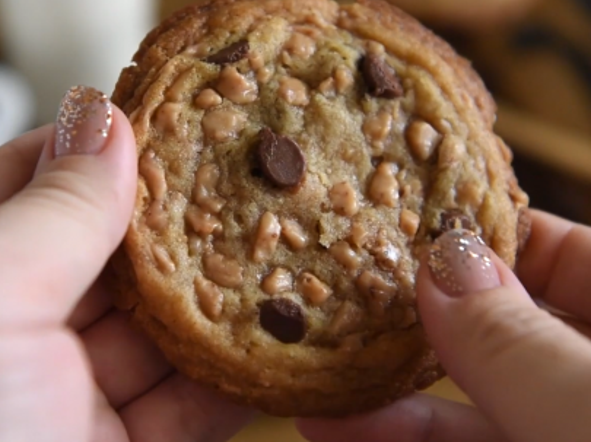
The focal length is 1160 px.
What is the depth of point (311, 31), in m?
0.26
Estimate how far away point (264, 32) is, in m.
0.25
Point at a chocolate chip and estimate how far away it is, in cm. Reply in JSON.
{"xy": [280, 159], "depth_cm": 23.9}
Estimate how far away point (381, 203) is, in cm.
24.6
